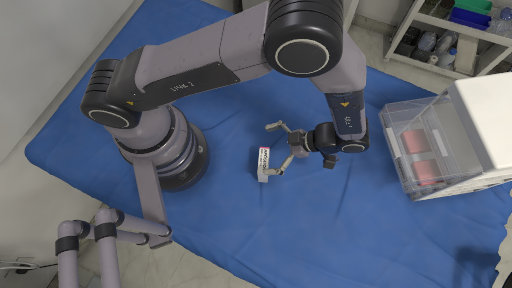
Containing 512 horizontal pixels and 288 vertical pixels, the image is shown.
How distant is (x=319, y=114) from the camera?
2.832 ft

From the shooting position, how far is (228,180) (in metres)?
0.803

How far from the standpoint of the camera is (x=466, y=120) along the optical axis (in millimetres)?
527

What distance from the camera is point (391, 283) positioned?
0.694 metres

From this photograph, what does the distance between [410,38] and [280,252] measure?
5.640 ft

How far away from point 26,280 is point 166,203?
98.6cm

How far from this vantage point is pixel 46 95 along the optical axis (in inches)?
37.68

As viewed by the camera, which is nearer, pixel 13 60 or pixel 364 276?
pixel 364 276

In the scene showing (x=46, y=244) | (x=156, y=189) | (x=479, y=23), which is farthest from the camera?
(x=479, y=23)

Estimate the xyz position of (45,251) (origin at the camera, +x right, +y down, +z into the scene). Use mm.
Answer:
(-936, 478, 1292)

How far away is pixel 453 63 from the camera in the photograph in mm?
1805

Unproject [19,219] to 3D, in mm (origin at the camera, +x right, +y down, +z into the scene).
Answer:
(-894, 285, 1097)

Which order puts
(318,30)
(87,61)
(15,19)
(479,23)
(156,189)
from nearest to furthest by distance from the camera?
(318,30), (156,189), (15,19), (87,61), (479,23)

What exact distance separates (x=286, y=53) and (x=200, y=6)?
878 millimetres

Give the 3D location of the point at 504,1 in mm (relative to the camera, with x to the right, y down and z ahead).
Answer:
(1267, -727, 1481)

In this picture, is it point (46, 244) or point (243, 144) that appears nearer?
point (243, 144)

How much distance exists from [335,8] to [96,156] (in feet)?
2.616

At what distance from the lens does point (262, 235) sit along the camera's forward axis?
74.6 cm

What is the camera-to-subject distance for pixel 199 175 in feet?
2.554

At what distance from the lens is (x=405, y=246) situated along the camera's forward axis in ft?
2.367

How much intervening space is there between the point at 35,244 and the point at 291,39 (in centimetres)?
144.5

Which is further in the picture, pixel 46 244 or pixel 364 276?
pixel 46 244

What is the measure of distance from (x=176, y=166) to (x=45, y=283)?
122.6 cm
